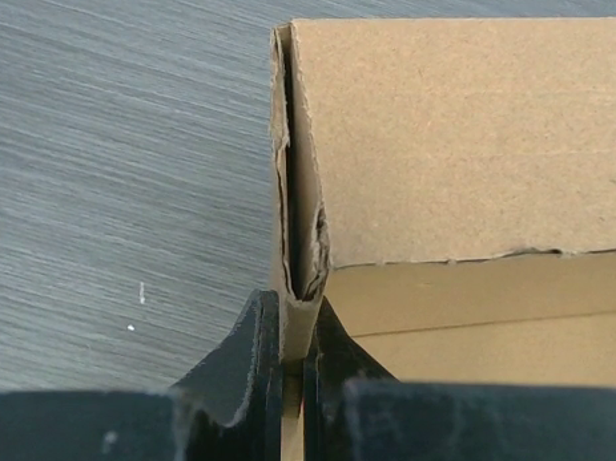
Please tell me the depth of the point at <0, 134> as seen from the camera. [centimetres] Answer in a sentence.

From the lens, the point at <0, 134> is about 26.9 cm away.

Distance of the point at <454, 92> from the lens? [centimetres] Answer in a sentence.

The z-distance from the camera to the point at <454, 92> is 13.8 cm.

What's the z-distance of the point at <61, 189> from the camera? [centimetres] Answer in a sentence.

The distance from the camera to the point at <61, 189> is 26.4 cm.

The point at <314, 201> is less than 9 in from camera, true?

yes

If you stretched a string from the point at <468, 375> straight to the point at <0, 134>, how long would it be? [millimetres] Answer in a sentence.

The distance separating the point at <468, 375> and the point at <0, 134> is roughly 270 mm.

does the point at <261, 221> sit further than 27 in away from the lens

no

